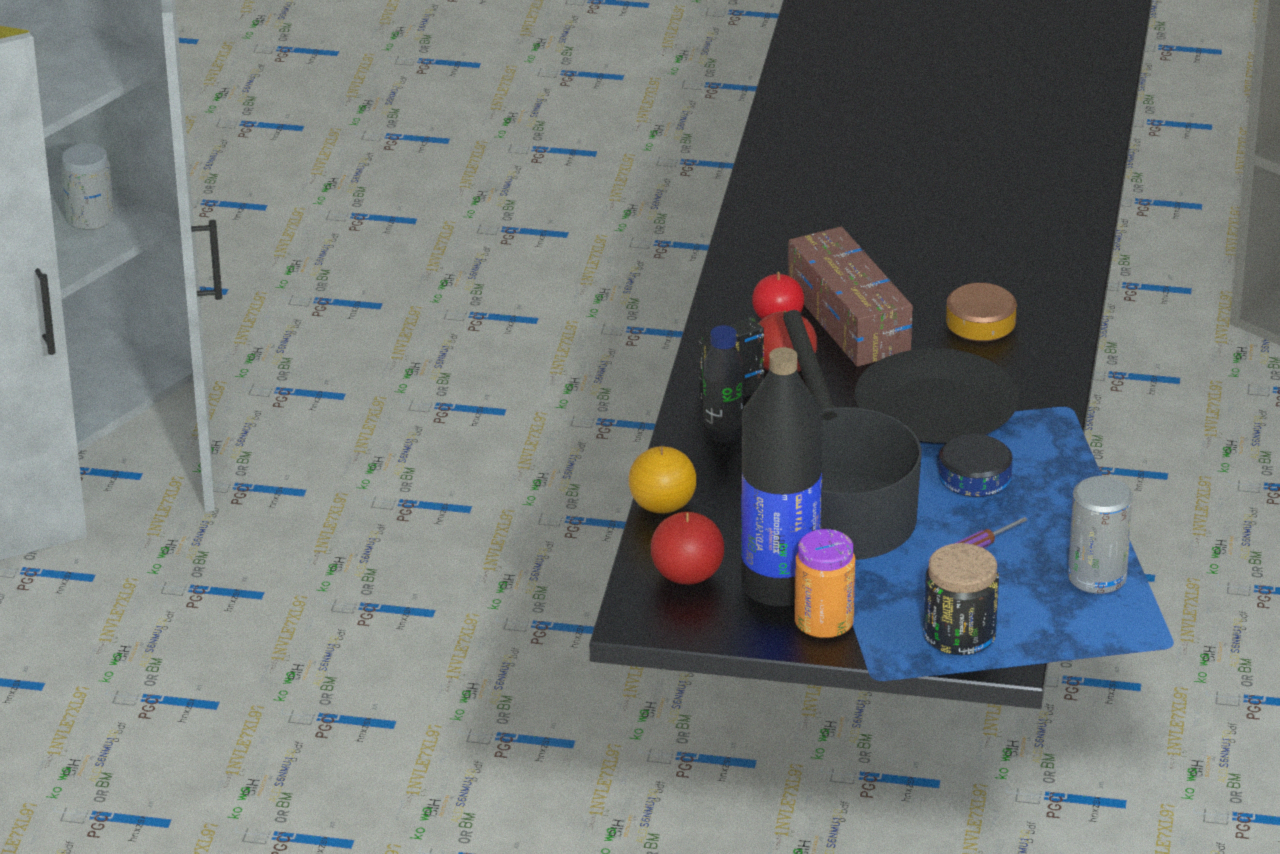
- the bottle located at 779,479 → point 505,644 length: 1.3 m
- point 443,695 depth (from camera): 5.7 m
- distance from camera to the pot located at 861,464: 4.8 m
- farther object (the jar located at 825,583 | point 973,768): point 973,768
- less depth (point 505,644 vs point 802,551): point 802,551
- the bottle located at 779,479 z distance from camera: 4.6 m
